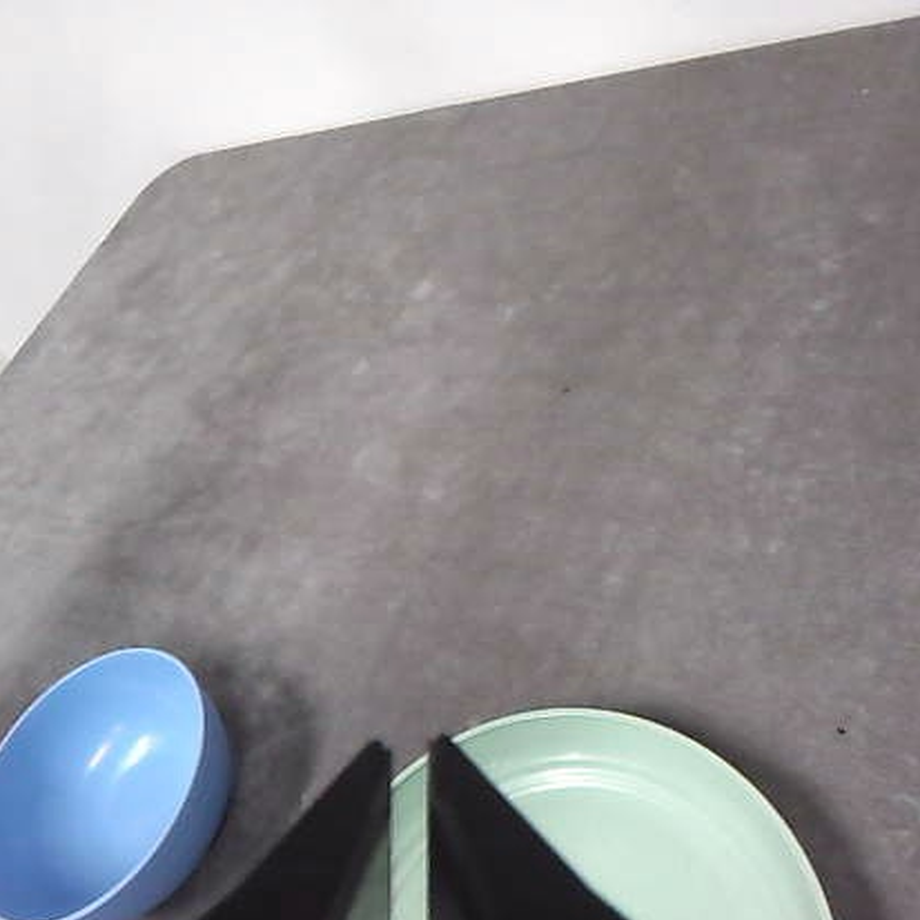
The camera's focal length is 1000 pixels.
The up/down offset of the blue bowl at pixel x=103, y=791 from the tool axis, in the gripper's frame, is 23.8 centimetres down.
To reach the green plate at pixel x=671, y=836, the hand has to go right.
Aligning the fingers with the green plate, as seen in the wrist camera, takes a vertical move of 16.6 centimetres down.
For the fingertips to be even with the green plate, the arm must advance 19.9 centimetres.
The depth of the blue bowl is 51.4 centimetres.
